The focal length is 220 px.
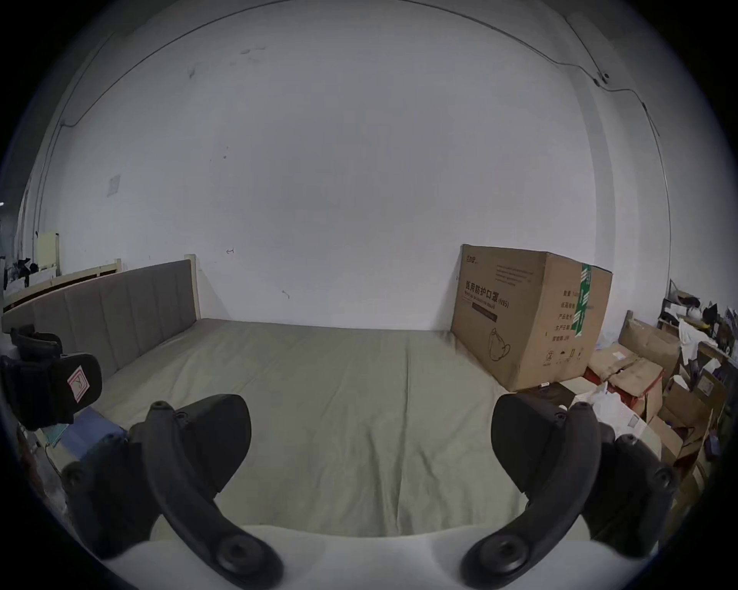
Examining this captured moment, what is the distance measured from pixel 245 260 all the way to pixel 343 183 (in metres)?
0.641

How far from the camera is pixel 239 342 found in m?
0.842

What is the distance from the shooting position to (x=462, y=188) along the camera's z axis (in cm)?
99.9

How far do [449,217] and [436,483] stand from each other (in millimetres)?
1105

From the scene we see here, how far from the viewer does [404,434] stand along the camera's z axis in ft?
1.519

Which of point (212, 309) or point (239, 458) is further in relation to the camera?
point (212, 309)

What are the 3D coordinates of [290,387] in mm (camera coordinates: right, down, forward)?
(-240, 284, 608)

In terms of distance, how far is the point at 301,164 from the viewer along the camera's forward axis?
0.936m

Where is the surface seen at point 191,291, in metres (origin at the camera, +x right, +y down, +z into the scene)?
(-0.994, -0.023, 0.964)

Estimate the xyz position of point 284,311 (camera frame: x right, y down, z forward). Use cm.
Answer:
(-45.0, 8.4, 110.6)

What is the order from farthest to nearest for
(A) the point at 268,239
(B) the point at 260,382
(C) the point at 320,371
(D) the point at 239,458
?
(A) the point at 268,239
(C) the point at 320,371
(B) the point at 260,382
(D) the point at 239,458

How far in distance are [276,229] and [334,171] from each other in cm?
40.7

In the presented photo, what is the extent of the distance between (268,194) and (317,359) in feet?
2.734

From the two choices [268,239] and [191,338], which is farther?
[268,239]

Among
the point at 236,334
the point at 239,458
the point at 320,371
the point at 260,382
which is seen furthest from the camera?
the point at 236,334

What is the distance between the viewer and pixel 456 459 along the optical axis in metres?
0.377

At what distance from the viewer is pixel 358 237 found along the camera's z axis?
104.8 centimetres

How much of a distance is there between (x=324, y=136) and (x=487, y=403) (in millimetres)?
1333

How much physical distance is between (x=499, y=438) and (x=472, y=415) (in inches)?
22.94

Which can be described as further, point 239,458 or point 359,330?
point 359,330

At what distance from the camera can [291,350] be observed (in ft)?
2.755

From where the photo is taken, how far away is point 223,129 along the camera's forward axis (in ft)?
2.700

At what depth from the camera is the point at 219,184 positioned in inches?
35.99
